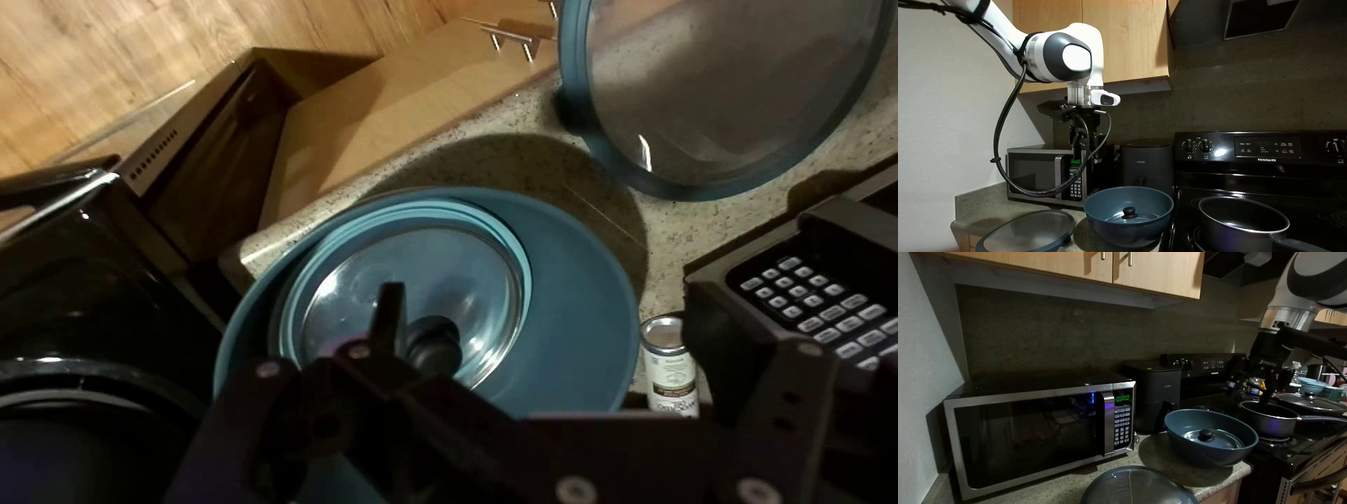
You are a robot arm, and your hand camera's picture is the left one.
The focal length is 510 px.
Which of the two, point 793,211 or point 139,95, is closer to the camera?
point 793,211

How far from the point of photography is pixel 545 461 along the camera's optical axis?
0.241 ft

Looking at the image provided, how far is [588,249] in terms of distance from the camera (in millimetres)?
350

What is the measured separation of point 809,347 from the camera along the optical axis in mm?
117

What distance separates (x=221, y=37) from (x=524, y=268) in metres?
0.97

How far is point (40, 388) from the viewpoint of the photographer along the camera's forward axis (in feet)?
1.19

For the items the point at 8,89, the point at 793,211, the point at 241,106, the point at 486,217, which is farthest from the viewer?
the point at 8,89

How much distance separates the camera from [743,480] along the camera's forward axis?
0.231ft

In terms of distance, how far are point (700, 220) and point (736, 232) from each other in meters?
0.05

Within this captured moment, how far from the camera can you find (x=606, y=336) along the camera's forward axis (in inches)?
15.79

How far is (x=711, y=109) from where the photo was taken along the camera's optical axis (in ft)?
1.46

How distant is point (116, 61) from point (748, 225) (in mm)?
1191

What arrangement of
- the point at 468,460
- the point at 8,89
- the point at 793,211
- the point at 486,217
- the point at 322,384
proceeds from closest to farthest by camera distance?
the point at 468,460 < the point at 322,384 < the point at 486,217 < the point at 793,211 < the point at 8,89

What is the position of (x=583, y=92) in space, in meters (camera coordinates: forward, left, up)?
(0.403, -0.103, 0.126)

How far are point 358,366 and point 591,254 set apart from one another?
26.8cm

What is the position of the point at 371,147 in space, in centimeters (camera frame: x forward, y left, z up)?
(61.5, 9.6, 12.7)

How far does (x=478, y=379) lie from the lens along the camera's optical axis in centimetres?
47.7

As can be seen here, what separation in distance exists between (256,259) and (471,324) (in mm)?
187

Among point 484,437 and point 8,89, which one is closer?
point 484,437

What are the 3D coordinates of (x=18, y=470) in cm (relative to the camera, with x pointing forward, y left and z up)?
(31.9, 26.8, -13.4)

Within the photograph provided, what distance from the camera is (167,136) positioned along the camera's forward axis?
1.546 ft

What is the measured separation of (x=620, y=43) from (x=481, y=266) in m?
0.21
